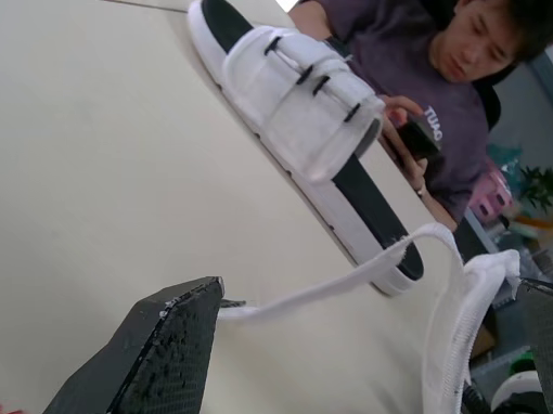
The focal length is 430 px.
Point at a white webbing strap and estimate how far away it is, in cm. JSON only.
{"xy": [316, 115], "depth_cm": 29.1}
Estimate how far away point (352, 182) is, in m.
0.331
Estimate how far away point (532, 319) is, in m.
0.096
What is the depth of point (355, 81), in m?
0.298
